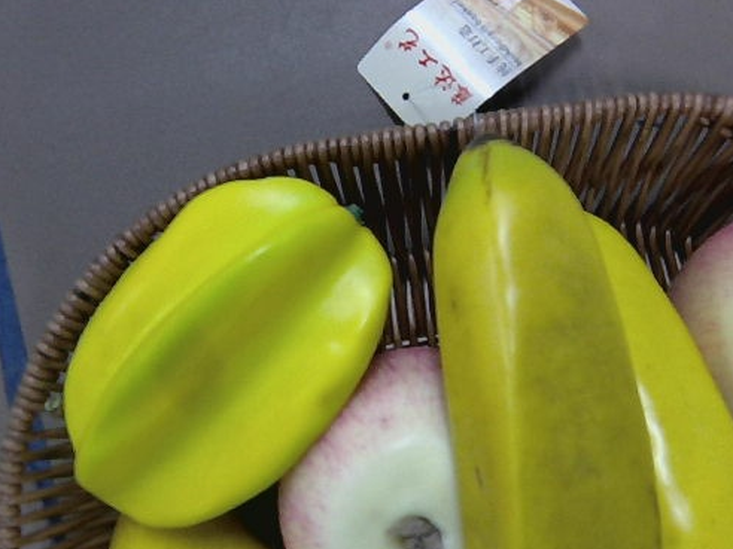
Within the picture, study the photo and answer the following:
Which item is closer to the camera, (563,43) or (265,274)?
(265,274)

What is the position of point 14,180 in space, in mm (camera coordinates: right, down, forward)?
(-122, -33, 243)

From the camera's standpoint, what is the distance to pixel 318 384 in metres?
0.17

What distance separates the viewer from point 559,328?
0.14 meters

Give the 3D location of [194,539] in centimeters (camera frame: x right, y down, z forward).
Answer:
(-4.8, 7.4, 19.2)

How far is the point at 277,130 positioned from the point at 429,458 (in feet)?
0.43

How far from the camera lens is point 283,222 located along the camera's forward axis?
173 mm

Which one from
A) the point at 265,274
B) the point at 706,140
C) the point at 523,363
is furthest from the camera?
the point at 706,140

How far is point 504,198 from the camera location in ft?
0.49

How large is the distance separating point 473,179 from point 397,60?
3.93 inches

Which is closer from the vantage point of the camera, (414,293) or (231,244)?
(231,244)

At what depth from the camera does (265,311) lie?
0.549 ft

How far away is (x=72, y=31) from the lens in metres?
0.24

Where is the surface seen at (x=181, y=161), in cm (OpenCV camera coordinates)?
(-6.5, -4.0, 24.4)

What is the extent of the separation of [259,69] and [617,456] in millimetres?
176

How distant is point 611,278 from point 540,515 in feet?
0.20

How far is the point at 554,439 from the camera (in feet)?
0.45

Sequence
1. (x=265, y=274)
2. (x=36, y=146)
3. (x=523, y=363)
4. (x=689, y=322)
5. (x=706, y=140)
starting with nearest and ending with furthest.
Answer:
1. (x=523, y=363)
2. (x=265, y=274)
3. (x=689, y=322)
4. (x=706, y=140)
5. (x=36, y=146)

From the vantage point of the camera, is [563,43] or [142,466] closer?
[142,466]

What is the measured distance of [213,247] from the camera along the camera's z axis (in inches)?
6.78

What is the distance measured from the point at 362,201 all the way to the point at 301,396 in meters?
0.07

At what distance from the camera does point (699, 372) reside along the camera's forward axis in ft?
0.55

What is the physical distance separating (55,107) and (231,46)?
0.07 metres
